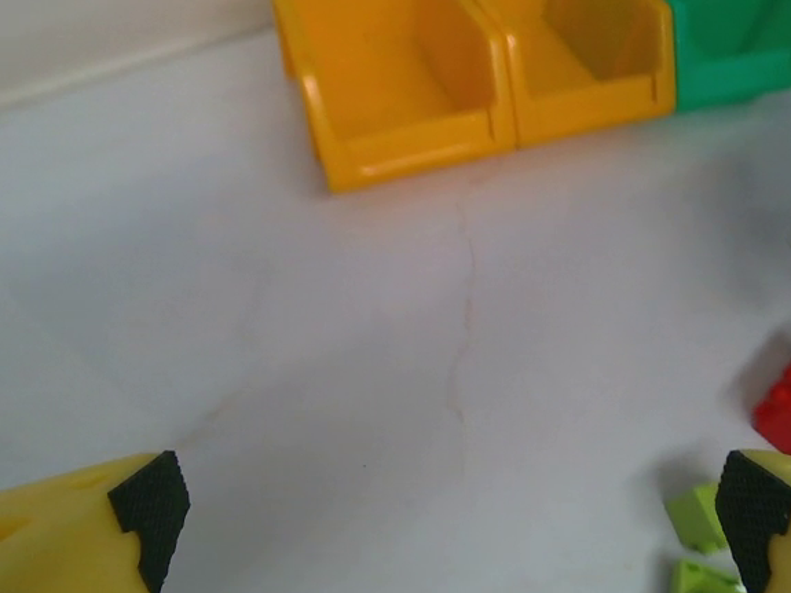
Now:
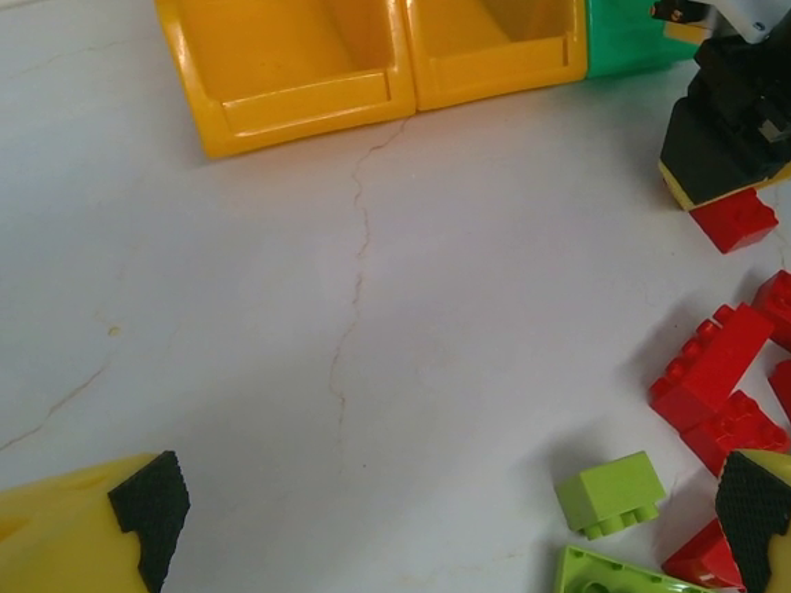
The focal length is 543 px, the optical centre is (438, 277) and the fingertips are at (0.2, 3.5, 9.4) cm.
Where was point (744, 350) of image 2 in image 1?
out of view
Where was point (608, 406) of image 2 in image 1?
[714, 426]
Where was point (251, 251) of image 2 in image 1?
[370, 277]
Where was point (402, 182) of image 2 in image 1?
[502, 214]
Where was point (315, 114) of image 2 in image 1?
[425, 151]
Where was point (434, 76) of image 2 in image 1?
[532, 114]
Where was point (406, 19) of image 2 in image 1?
[509, 64]
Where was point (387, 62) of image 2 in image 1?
[490, 102]
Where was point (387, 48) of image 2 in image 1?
[490, 89]
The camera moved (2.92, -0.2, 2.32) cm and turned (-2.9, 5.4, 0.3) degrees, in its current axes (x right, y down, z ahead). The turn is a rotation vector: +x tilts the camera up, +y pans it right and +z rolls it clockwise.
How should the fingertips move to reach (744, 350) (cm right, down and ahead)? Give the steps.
Same point in image 1: out of view, so can't triangulate
Estimated depth ≈ 25.5 cm
Right of the camera ≈ 14.6 cm
Down from the camera ≈ 3.5 cm
From the fingertips = (right, down, depth) - fingertips = (14.6, 3.5, 25.5) - (0.2, 3.5, 9.4) = (14.4, 0.0, 16.1) cm
Would the fingertips close on that exact spot? no
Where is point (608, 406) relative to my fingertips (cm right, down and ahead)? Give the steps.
Same point in image 1: (714, 426)
Lens distortion: small
With the camera's turn undone = (714, 426) rotated by (2.9, -5.4, -0.3) degrees = (650, 390)
Disparity in x = 650 - 608 = 42 px
Pixels from centre = 650 - 438 = 212 px
Depth = (focal length * move right - pixels from centre * move ahead) / disparity = (543 * 2.92 - 212 * 2.32) / 42 = (1585.56 - 491.84) / 42 = 1093.72 / 42 = 26.0 cm
Right of the camera = (x - centre x) * depth / focal length = (608 - 438) * 26.0 / 543 = 8.1 cm
Down from the camera = (y - centre y) * depth / focal length = (406 - 277) * 26.0 / 543 = 6.2 cm
From the fingertips = (right, down, depth) - fingertips = (8.1, 6.2, 26.0) - (0.2, 3.5, 9.4) = (7.9, 2.7, 16.6) cm
Would the fingertips close on that exact spot? no
